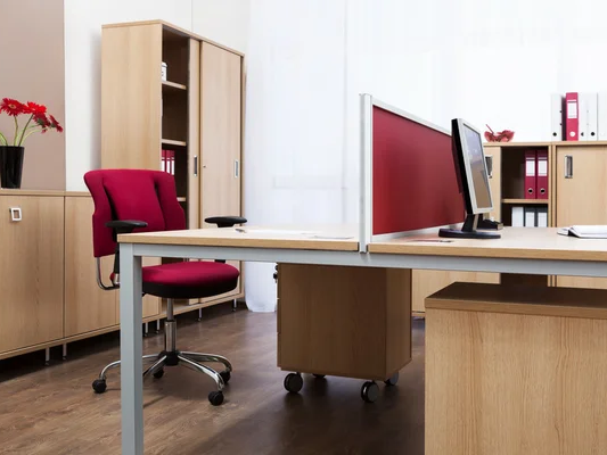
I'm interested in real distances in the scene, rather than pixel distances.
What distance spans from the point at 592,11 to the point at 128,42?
2.96m

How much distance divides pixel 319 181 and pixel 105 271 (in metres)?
1.96

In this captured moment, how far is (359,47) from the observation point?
528 centimetres

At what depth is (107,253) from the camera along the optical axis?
10.8 ft

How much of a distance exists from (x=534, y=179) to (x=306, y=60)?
189 centimetres

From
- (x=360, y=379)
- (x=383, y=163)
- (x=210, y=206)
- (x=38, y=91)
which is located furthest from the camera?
(x=210, y=206)

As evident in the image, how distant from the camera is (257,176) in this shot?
552 centimetres

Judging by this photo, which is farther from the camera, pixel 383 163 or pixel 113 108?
pixel 113 108

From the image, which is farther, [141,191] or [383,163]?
[141,191]

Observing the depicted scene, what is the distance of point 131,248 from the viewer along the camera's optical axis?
86.5 inches

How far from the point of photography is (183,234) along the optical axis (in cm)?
220

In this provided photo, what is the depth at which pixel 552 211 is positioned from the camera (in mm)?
4569

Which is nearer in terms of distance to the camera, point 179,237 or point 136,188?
point 179,237

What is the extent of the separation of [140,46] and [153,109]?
0.40m

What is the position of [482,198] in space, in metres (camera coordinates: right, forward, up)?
(0.61, 2.49, 0.10)

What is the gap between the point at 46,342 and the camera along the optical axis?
11.9 feet

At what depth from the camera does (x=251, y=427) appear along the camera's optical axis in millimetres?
2730

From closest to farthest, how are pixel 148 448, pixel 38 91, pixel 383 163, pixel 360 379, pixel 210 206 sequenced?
1. pixel 383 163
2. pixel 148 448
3. pixel 360 379
4. pixel 38 91
5. pixel 210 206

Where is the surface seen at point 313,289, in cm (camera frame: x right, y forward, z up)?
(4, 311, -26)

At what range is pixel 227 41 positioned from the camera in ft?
18.7

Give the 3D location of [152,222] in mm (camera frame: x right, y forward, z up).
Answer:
(-736, 3546, 25)

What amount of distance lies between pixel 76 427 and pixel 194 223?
223 cm

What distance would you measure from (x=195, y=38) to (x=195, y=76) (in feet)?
0.82
